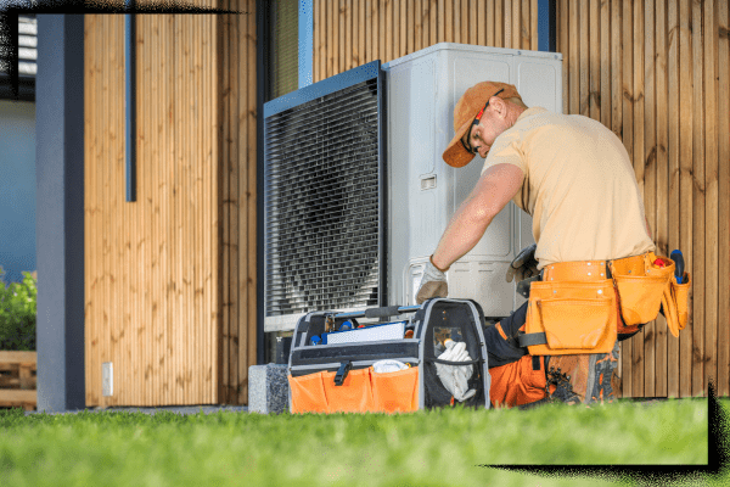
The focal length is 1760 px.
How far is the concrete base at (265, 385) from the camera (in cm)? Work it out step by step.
Edges: (267, 363), (267, 413)
Real span across the view ≈ 24.4 cm
Apparent span = 413 - 363 = 50 px
Distance from the camera = focal length × real span / apparent span = 1760 × 24.4 / 50 = 858.9 cm
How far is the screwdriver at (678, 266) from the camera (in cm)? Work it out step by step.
Edges: (673, 249), (682, 282)
Real span across the view ≈ 12.0 cm
Apparent span = √((682 - 673)² + (282 - 249)²) = 34 px
Distance from the camera = focal length × real span / apparent span = 1760 × 12.0 / 34 = 621.2 cm
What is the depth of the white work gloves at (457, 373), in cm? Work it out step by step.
Edges: (448, 339), (461, 402)
Real span across the view ≈ 21.9 cm
Apparent span = √((461 - 448)² + (402 - 339)²) = 64 px
Distance from the camera = focal length × real span / apparent span = 1760 × 21.9 / 64 = 602.2 cm
